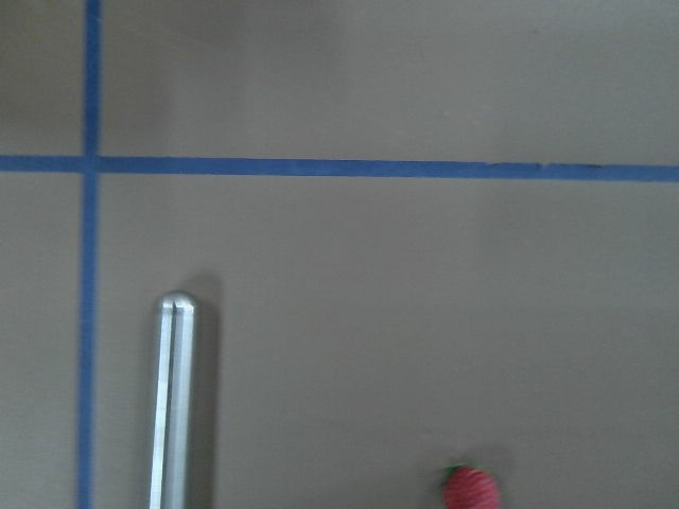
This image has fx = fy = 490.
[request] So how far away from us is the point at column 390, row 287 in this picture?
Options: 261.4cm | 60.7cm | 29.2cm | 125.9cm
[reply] 29.2cm
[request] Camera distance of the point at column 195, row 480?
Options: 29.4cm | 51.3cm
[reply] 29.4cm
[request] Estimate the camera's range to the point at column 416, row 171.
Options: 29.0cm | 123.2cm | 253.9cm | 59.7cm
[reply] 29.0cm
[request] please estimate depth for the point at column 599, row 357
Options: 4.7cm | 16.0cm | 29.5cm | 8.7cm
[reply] 29.5cm
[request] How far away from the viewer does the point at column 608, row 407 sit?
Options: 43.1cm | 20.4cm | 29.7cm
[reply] 29.7cm
